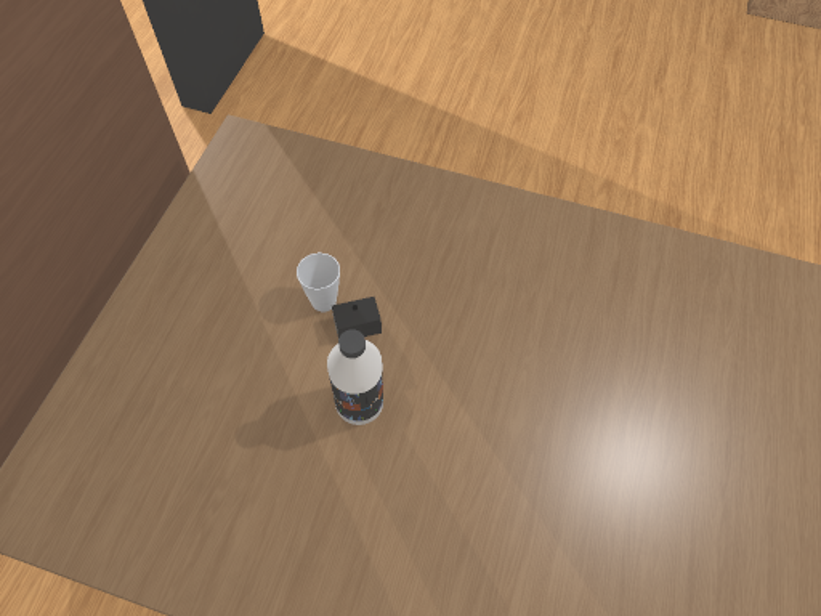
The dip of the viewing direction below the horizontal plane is 60°.
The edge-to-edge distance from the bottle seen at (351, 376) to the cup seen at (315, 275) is 11 cm.
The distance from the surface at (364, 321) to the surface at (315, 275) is 11 cm.
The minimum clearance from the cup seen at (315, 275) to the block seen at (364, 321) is 1 cm.
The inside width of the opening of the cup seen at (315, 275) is 6 cm.
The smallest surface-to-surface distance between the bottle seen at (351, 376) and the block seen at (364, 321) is 6 cm.
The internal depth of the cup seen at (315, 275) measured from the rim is 8 cm.
